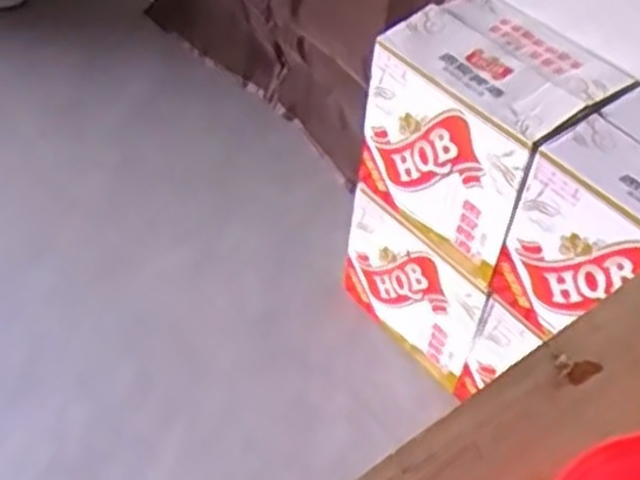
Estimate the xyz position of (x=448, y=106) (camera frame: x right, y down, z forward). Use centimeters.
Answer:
(18.3, -19.2, 119.5)

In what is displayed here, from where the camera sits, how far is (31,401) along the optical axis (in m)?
1.502

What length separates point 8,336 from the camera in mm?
1585

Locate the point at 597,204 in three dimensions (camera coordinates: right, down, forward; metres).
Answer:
(0.350, -0.045, 1.075)

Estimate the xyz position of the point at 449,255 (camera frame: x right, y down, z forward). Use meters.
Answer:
(0.204, 0.024, 1.334)

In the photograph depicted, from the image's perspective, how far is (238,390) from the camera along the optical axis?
60.28 inches

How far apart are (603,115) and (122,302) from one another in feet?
3.213

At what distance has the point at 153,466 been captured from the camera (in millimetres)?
1419

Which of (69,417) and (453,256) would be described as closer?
(453,256)

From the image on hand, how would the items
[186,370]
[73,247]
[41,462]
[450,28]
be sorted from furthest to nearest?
[73,247] → [186,370] → [41,462] → [450,28]

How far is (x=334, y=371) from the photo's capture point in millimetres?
1532

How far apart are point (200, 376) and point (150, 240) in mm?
368

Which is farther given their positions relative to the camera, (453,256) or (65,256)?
(65,256)

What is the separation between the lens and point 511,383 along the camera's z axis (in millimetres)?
542

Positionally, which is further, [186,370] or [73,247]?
[73,247]

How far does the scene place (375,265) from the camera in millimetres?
1531

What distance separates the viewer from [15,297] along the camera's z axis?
64.60 inches

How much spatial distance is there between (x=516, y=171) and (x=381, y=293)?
47.6cm

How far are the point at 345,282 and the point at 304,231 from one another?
0.550ft

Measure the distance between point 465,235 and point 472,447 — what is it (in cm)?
79.5

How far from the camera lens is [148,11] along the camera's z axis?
7.878 feet

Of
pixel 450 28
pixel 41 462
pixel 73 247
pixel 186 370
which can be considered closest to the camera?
pixel 450 28

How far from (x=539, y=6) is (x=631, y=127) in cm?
27.2
